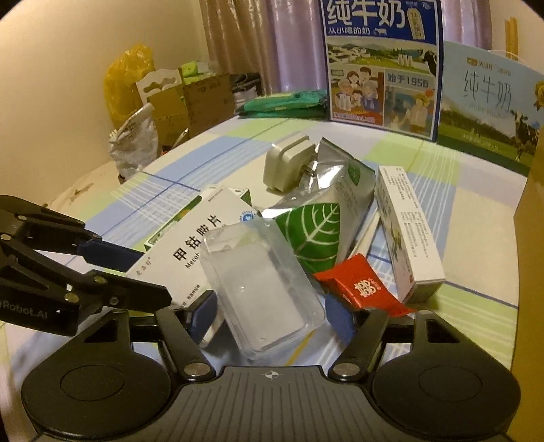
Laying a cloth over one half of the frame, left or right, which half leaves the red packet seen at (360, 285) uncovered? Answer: Left
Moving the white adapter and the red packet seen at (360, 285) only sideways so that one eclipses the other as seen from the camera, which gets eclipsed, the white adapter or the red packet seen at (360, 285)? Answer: The white adapter
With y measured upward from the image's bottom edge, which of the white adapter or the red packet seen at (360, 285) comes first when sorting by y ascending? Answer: The red packet
